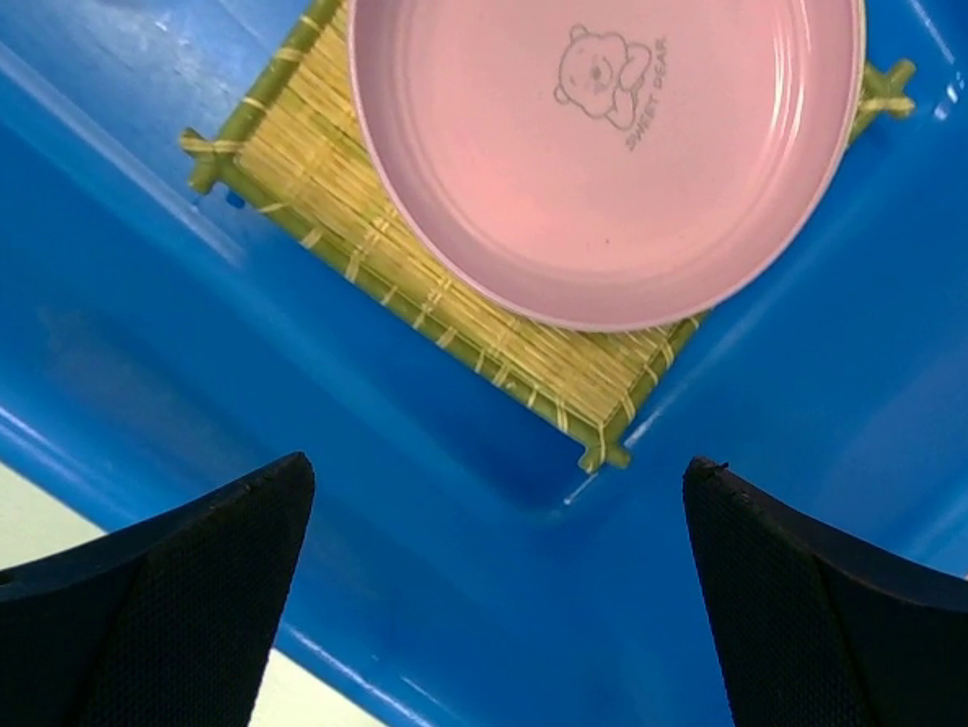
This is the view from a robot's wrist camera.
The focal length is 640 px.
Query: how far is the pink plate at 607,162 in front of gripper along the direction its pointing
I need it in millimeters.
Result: 160mm
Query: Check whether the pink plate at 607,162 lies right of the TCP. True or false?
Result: true
